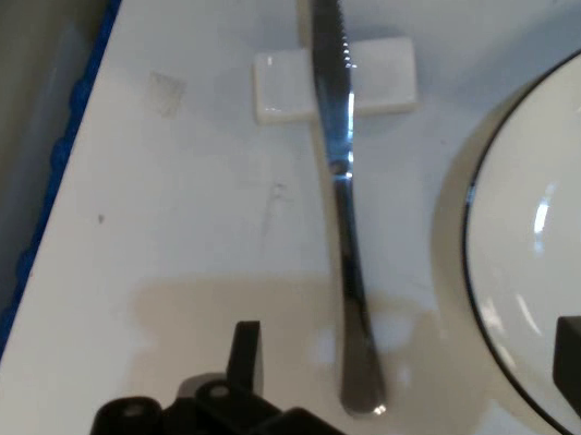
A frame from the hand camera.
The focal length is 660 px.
Input: i need the depth for point x=80, y=362
Output: about 329 mm
Input: How far does point x=186, y=289 lie from the point of view of this shot?
Output: about 323 mm
Input: Please tell me the depth of point x=240, y=146 as seen from the camera.
Output: about 325 mm
Input: For the log: distance between point x=352, y=39 and point x=186, y=289?
Output: about 146 mm
Input: distance from point x=330, y=111 to point x=240, y=146?
Output: about 50 mm
